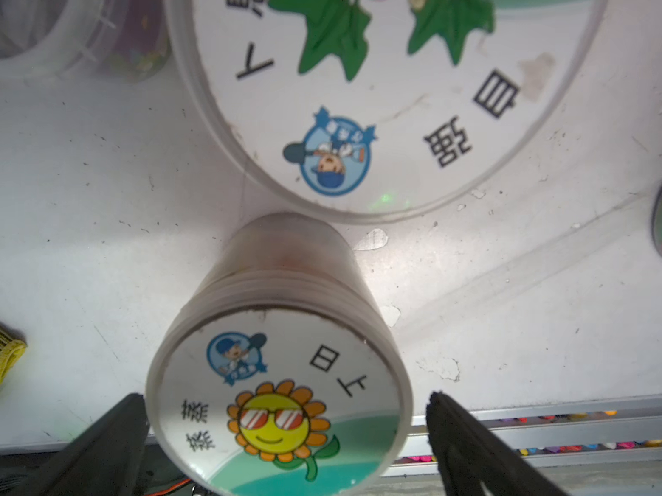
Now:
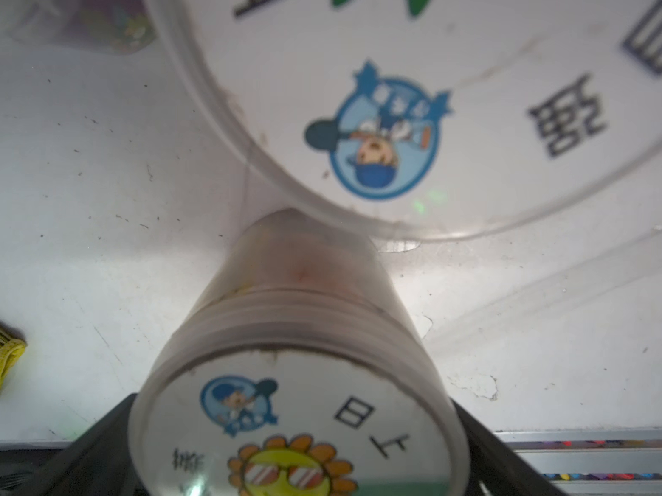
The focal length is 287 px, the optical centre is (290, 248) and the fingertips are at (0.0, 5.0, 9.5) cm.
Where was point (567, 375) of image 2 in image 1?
[517, 356]
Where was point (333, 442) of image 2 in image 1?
[309, 385]
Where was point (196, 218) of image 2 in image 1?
[192, 223]
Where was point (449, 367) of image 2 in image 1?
[417, 352]
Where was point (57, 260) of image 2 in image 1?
[61, 263]
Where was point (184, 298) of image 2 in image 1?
[180, 295]
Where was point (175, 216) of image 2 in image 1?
[173, 221]
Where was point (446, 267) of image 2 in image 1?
[410, 263]
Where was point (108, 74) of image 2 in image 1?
[118, 99]
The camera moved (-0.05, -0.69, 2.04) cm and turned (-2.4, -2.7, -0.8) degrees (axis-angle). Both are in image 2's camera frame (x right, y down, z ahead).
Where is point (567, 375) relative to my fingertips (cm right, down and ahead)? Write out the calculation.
Same point in image 1: (517, 356)
Lens distortion: small
Without the rotation = (517, 356) rotated by (2.4, 2.7, 0.8) degrees = (535, 350)
Shift in x = 535 − 567 = -32 px
Pixels from centre = 535 − 290 = 245 px
Depth = (focal length × move right − pixels from centre × move ahead) / shift = (287 × (-0.05) − 245 × 2.04) / (-32) = (-14.35 − 499.8) / (-32) = -514.15 / (-32) = 16.1 cm
Right of the camera ≈ 15.6 cm
Down from the camera ≈ 6.7 cm
Offset = (right, down, depth) − fingertips = (15.6, 6.7, 16.1) − (0.0, 5.0, 9.5) = (15.6, 1.7, 6.6) cm
Between the fingers? no
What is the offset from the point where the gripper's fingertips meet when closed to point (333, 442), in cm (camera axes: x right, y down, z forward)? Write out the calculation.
Same point in image 1: (309, 385)
Lens distortion: small
Without the rotation = (309, 385) rotated by (2.4, 2.7, 0.8) degrees = (320, 371)
Shift in y = 371 − 442 = -71 px
Pixels from centre = 371 − 248 = 123 px
Depth = (focal length × move down − pixels from centre × move ahead) / shift = (287 × (-0.69) − 123 × 2.04) / (-71) = (-198.03 − 250.92) / (-71) = -448.95 / (-71) = 6.3 cm
Right of the camera ≈ 0.9 cm
Down from the camera ≈ 4.0 cm
Offset = (right, down, depth) − fingertips = (0.9, 4.0, 6.3) − (0.0, 5.0, 9.5) = (0.9, -1.0, -3.2) cm
Between the fingers? no
